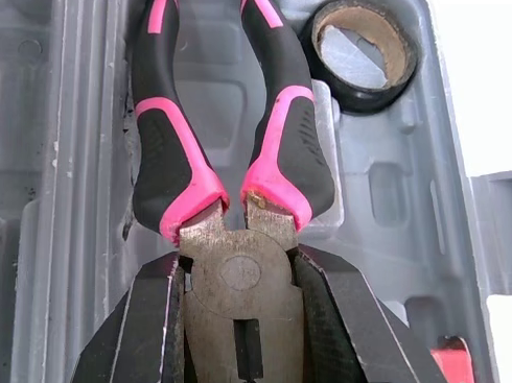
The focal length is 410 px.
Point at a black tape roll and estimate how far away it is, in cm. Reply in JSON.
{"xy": [359, 16], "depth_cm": 14.9}
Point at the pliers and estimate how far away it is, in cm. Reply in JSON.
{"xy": [243, 305], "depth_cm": 8.1}
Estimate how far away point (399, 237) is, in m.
0.14
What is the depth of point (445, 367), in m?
0.12
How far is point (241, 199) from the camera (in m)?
0.10
